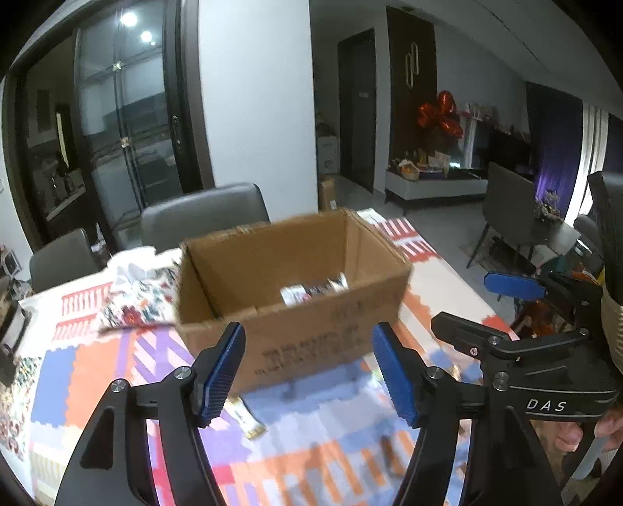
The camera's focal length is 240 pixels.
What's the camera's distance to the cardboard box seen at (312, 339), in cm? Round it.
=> approximately 23 cm
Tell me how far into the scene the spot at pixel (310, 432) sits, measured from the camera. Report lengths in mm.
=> approximately 229 mm
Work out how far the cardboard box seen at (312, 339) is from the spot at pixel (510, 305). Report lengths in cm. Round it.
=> approximately 176 cm
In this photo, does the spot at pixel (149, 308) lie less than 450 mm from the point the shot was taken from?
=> yes
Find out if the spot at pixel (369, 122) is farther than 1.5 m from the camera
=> yes
